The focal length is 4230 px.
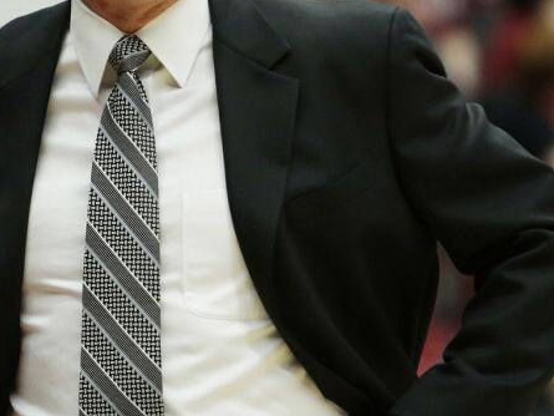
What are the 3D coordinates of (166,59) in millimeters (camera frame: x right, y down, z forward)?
(-129, -173, 4922)

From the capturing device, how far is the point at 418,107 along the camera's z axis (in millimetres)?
4821

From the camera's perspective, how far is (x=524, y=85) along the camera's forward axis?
14.5m

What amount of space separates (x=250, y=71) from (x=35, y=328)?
39 centimetres

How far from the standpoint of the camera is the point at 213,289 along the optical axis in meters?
4.74

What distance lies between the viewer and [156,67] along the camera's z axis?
16.3ft

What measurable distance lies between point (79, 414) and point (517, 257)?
0.52 meters

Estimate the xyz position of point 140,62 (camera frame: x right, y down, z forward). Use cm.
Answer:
(-16, -17, 493)

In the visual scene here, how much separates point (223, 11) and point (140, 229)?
0.42 meters

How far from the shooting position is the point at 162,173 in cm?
480

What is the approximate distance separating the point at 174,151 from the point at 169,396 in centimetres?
33

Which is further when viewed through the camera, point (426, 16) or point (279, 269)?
point (426, 16)

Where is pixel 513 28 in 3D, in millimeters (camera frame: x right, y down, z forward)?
(923, -702, 16519)

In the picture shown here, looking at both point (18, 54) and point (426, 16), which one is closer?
point (18, 54)

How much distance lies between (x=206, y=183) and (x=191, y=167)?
0.03 metres

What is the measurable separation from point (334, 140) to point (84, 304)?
0.35 m

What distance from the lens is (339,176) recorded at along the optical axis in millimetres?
4784

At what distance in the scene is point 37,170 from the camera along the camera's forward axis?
4.94 metres

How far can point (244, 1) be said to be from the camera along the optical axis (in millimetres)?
5053

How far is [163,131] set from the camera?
487 cm

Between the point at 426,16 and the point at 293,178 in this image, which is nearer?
the point at 293,178
